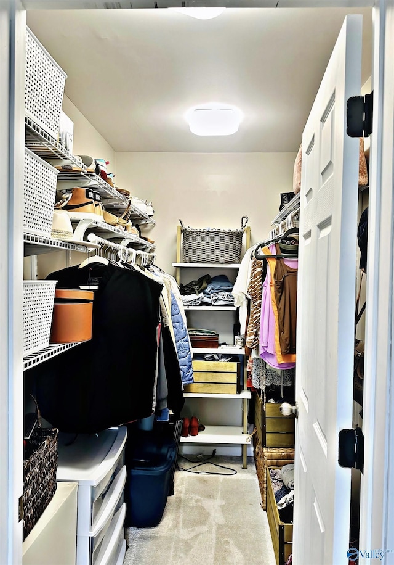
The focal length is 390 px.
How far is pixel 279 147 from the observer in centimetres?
332

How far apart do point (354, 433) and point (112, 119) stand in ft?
8.70

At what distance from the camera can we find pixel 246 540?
7.38ft

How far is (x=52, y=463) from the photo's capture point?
135 cm

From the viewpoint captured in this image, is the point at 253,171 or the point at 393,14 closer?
the point at 393,14

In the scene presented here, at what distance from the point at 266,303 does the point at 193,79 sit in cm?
133

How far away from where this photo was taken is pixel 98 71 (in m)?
2.13

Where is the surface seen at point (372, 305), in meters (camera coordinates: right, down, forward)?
(0.34, 0.04, 0.76)

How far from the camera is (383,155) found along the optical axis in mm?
737

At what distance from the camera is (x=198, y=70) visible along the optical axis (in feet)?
6.85

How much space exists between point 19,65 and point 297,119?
2.31 m

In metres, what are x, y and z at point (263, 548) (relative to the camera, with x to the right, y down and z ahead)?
(0.37, 1.49, 2.17)

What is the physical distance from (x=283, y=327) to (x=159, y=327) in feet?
2.19

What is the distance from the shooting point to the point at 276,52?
6.29 ft

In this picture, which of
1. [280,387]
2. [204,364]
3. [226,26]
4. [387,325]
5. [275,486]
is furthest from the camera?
[204,364]

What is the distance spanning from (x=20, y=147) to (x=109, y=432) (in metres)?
1.60

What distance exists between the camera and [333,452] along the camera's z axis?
85cm

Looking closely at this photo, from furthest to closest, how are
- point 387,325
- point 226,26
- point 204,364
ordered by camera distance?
1. point 204,364
2. point 226,26
3. point 387,325

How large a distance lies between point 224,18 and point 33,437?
6.03 ft

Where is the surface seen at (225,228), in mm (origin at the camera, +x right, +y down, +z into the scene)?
(261, -490, 3529)

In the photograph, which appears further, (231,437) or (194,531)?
(231,437)

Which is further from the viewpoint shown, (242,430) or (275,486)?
(242,430)

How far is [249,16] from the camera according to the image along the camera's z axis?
5.37ft
